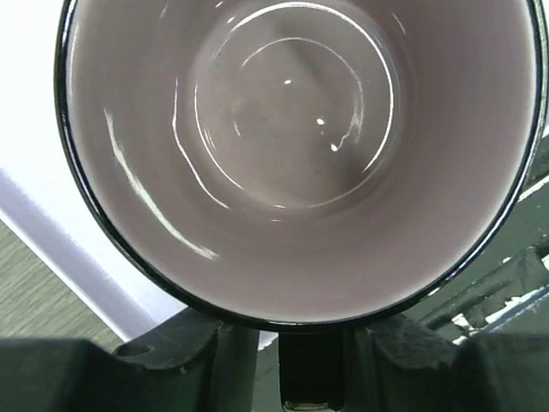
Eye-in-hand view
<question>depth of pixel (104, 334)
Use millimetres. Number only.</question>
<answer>186</answer>
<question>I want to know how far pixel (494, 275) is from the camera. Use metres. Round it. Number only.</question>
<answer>0.18</answer>
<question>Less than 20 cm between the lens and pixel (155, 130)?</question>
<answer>Yes</answer>
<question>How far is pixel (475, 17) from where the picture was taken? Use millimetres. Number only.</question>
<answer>86</answer>
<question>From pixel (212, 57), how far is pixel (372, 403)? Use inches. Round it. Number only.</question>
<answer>4</answer>
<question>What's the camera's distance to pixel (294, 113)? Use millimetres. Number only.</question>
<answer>122</answer>
